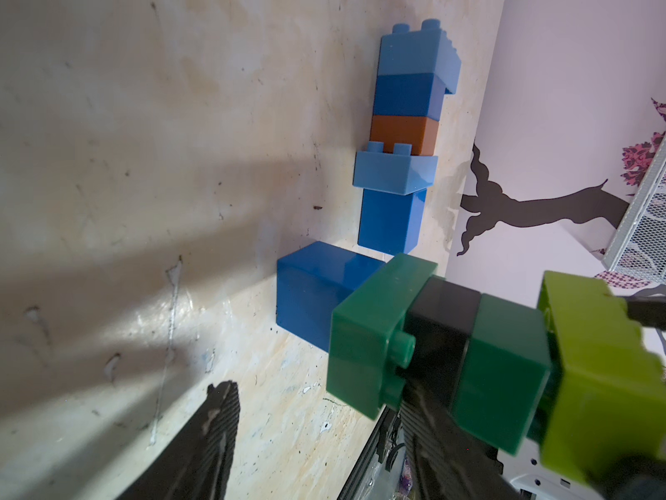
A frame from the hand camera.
From the camera's viewpoint, the closer of the point at 592,295 and the point at 599,473 is the point at 599,473.
From the viewpoint of this photo, the point at 38,436 is 6.0 centimetres away.
The point at 368,36 sits 14.1 centimetres from the camera.
In the real scene, the point at 38,436 and the point at 592,295 are separated by 17.3 centimetres, point to point.
Seen from the camera, the point at 130,323 lies at a depth of 7.2 centimetres.
